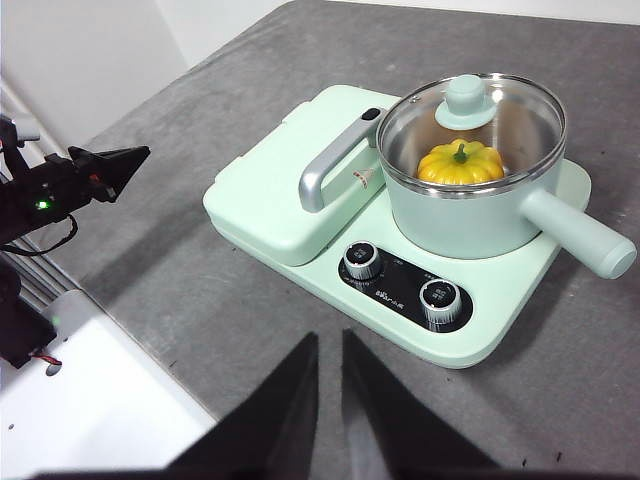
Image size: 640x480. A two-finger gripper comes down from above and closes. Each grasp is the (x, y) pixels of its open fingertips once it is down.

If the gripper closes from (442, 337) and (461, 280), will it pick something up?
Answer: Yes

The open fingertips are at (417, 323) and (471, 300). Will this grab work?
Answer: Yes

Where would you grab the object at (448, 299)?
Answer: [[409, 306], [474, 302]]

